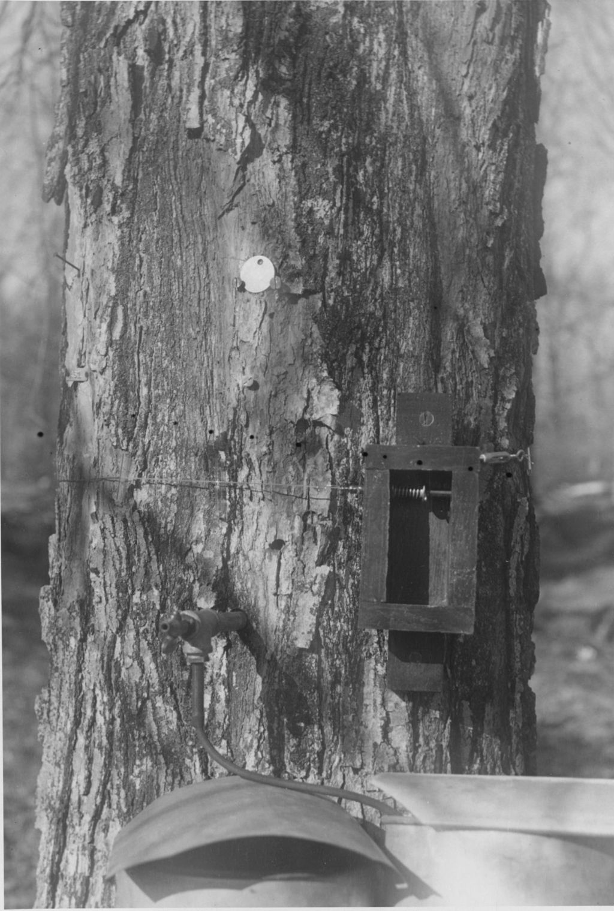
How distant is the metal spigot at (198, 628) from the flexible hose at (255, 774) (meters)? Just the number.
0.15

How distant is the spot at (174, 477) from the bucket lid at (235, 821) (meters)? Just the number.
0.36

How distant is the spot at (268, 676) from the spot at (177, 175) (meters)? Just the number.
0.52

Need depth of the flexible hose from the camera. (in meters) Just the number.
1.16

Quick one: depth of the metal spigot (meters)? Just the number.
1.16

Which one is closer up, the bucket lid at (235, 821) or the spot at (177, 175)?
bucket lid at (235, 821)

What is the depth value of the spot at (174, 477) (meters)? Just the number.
1.26

